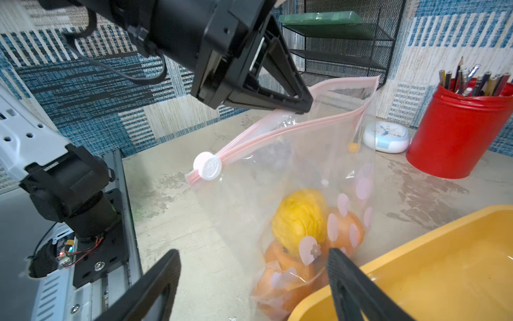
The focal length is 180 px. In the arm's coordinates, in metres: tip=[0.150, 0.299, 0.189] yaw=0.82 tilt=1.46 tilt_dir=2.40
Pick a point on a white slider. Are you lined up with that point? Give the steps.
White slider: pixel (207, 165)
Going straight down, the gripper lands: below the image
Error right in the image ~ -0.033 m
Error up in the image ~ 0.053 m
Image right, in the arm's axes = (cos(yaw), sin(yaw)) = (cos(0.82), sin(0.82)) = (0.682, 0.731)
Image up, in the arm's axes = (-sin(yaw), cos(yaw)) = (-0.731, 0.682)
Move = error right * image right + error up * image up = -0.033 * (0.682, 0.731) + 0.053 * (-0.731, 0.682) = (-0.061, 0.012) m
Goal = tip + move = (0.150, 0.299) + (-0.061, 0.012) = (0.089, 0.311) m
Distance to move = sqrt((-0.061)**2 + 0.012**2) = 0.062 m
Lined up (within 0.02 m)? 0.062 >= 0.02, so no
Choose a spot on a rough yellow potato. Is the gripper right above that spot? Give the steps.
Rough yellow potato: pixel (299, 219)
Going straight down, the gripper lands: below the image
Error right in the image ~ 0.043 m
Error up in the image ~ 0.080 m
Image right, in the arm's axes = (cos(yaw), sin(yaw)) = (cos(0.82), sin(0.82)) = (0.682, 0.731)
Image up, in the arm's axes = (-sin(yaw), cos(yaw)) = (-0.731, 0.682)
Move = error right * image right + error up * image up = 0.043 * (0.682, 0.731) + 0.080 * (-0.731, 0.682) = (-0.029, 0.086) m
Goal = tip + move = (0.150, 0.299) + (-0.029, 0.086) = (0.121, 0.385) m
Distance to move = sqrt((-0.029)**2 + 0.086**2) = 0.091 m
Lined up (within 0.02 m)? 0.091 >= 0.02, so no
